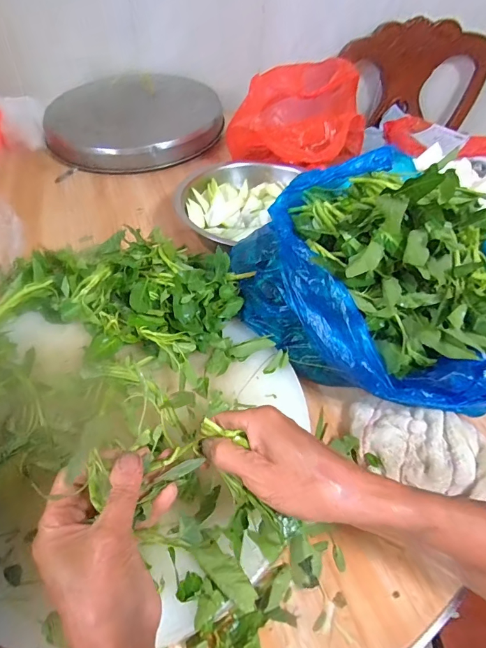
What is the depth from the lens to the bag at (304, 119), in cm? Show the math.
Opposite edges: (228, 125), (365, 124)
Physical span across the view ≈ 26.0 cm
Span in the image = √((365 - 228)² + (125 - 124)²) = 137 px
Focal length ≈ 390 px
Depth = focal length × physical span / span in the image = 390 × 26.0 / 137 = 74.0 cm
